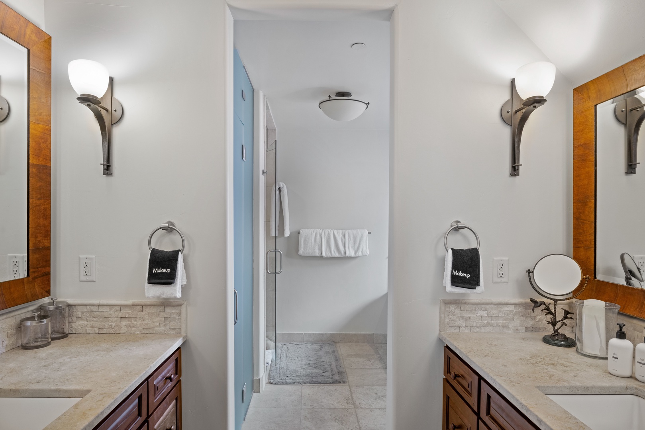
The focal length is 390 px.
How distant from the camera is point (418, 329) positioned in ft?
5.50

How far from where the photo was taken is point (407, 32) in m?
1.68

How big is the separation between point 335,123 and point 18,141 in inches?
113

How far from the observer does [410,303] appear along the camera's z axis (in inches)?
66.0

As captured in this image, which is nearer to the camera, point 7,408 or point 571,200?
point 7,408

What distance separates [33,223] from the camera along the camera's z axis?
156cm

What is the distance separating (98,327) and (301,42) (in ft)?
5.70

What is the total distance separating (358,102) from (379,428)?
2272mm

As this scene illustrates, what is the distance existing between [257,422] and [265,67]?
2.34 m

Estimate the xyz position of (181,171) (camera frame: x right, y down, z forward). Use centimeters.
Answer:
(-60, -19, 165)

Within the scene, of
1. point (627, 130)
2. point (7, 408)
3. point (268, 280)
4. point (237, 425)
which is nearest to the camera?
point (7, 408)

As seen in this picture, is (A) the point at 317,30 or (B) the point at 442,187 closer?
(B) the point at 442,187

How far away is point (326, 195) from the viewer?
423 centimetres

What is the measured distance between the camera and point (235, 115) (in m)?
2.23

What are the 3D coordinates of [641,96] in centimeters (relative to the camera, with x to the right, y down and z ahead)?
(116, -43, 141)

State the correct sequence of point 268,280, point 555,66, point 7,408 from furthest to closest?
point 268,280, point 555,66, point 7,408

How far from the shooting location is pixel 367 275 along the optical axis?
426 cm

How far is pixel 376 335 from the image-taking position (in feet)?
13.9

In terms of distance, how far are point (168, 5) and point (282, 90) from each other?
4.30 feet

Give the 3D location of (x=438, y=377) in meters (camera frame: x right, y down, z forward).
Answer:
(0.50, 0.71, 1.69)

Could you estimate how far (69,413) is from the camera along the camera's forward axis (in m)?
0.97

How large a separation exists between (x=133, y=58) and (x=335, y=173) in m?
2.75

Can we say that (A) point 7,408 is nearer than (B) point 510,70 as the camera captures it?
Yes
